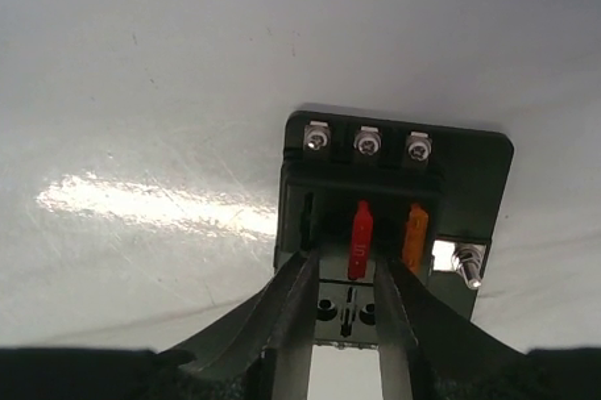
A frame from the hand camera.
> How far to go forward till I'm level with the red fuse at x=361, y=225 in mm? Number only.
8
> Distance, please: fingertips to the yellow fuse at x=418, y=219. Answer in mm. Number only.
27
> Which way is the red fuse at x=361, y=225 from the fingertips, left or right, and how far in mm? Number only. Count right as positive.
+7
